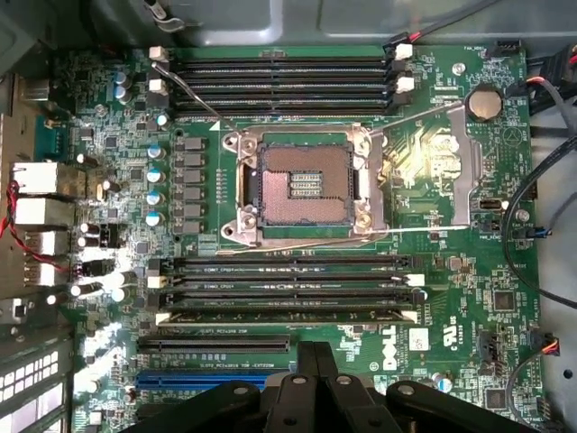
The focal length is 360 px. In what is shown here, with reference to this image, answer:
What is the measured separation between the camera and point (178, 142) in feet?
0.73

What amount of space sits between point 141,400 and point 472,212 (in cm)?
23.3

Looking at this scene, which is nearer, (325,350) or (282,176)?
(325,350)

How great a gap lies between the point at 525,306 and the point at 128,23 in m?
0.29

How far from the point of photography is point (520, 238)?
21.5cm

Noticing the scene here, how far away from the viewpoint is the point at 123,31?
0.21 m

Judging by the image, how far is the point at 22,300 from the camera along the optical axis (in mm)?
192

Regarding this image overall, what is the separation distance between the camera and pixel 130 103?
0.23 meters

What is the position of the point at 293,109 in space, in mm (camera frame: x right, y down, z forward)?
(4, -70, 223)

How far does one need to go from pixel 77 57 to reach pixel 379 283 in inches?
9.48

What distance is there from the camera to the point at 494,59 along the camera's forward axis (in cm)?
22.7

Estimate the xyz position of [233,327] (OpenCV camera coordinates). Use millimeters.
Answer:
(-33, 65, 215)

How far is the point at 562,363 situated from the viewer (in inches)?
8.82

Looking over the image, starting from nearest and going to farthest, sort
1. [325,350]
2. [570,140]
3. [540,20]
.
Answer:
1. [325,350]
2. [570,140]
3. [540,20]

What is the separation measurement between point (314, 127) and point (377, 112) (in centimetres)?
4.0

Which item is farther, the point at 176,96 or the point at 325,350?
the point at 176,96

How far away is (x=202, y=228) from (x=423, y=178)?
14.1 centimetres

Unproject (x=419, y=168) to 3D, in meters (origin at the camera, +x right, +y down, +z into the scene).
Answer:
(0.083, -0.033, 0.222)

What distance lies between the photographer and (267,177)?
0.22 meters

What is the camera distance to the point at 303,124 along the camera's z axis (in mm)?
224

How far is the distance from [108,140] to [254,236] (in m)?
0.11

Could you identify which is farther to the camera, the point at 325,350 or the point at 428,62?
the point at 428,62

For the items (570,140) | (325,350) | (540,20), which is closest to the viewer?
(325,350)
